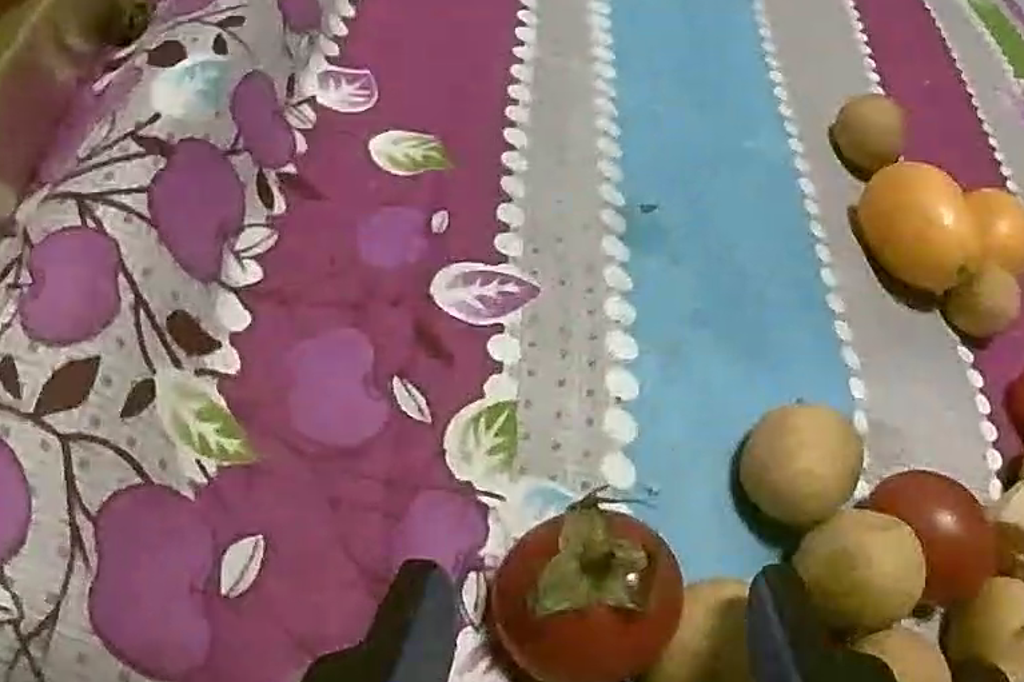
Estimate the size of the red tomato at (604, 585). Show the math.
Real span ~ 2.9 cm
Opposite edges: (513, 662), (660, 539)
Span in pixels = sqrt((660 - 513)**2 + (662 - 539)**2) = 192 px
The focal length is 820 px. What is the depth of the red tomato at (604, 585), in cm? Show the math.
Depth = focal length * real span / span in pixels = 820 * 2.9 / 192 = 12.4 cm
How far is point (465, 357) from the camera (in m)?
0.14
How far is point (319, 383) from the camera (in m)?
0.13
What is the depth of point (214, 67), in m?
0.13
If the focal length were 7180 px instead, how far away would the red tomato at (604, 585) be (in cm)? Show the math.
Depth = focal length * real span / span in pixels = 7180 * 2.9 / 192 = 108.4 cm
